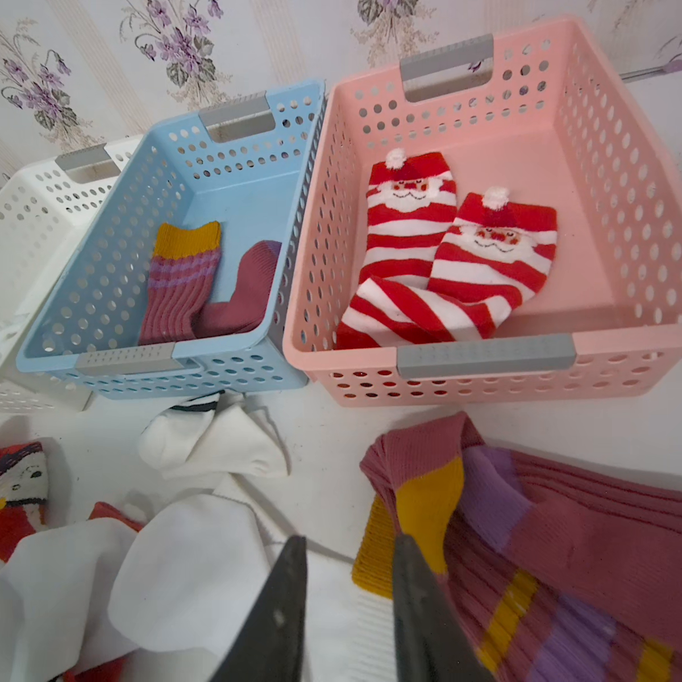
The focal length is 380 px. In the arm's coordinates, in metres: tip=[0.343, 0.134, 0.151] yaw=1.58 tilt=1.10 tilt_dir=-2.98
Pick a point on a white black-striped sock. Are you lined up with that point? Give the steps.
White black-striped sock: at (235, 443)
Going straight down, the gripper lands at: (420, 594)
Gap right in the image ≈ -0.119 m
Gap up in the image ≈ 0.085 m
Image right, in the arm's axes = (cos(yaw), sin(yaw)) = (cos(1.58), sin(1.58)) = (-0.009, 1.000)
Image up, in the arm's axes = (-sin(yaw), cos(yaw)) = (-1.000, -0.009)
Move = gap right × image right + gap up × image up = -0.119 × (-0.009, 1.000) + 0.085 × (-1.000, -0.009) = (-0.084, -0.120) m
Goal = tip + move = (0.343, 0.134) + (-0.084, -0.120) = (0.259, 0.014) m
Distance to move = √((-0.084)² + (-0.120)²) = 0.146 m
Lined up (within 0.02 m)? 0.146 ≥ 0.02, so no
